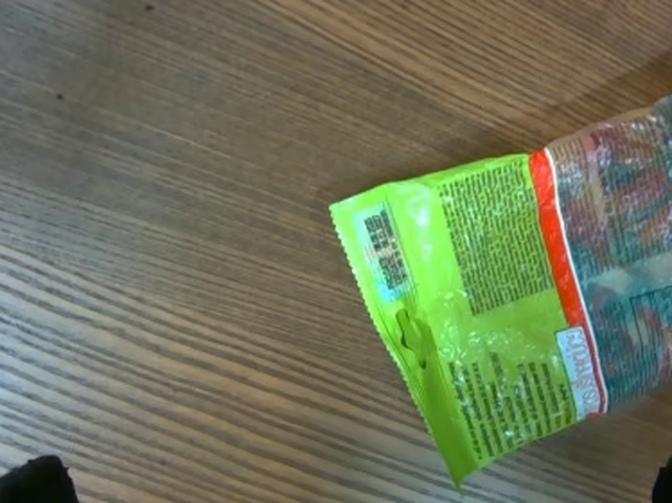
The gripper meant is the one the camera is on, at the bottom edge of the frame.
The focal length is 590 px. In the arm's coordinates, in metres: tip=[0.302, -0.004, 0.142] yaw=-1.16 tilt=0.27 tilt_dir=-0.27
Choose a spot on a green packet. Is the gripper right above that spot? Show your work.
Green packet: at (552, 263)
Going straight down, the gripper lands at: (302, 270)
Offset right in the image ≈ 0.104 m
Offset up in the image ≈ 0.004 m
Image right, in the arm's axes = (cos(yaw), sin(yaw)) = (cos(-1.16), sin(-1.16)) = (0.399, -0.917)
Image up, in the arm's axes = (-sin(yaw), cos(yaw)) = (0.917, 0.399)
Move = offset right · image right + offset up · image up = 0.104 · (0.399, -0.917) + 0.004 · (0.917, 0.399) = (0.045, -0.094) m
New position = tip + move = (0.302, -0.004) + (0.045, -0.094) = (0.347, -0.098) m
Length of the move = √(0.045² + (-0.094)²) = 0.104 m
Lined up (within 0.02 m)? 0.104 ≥ 0.02, so no
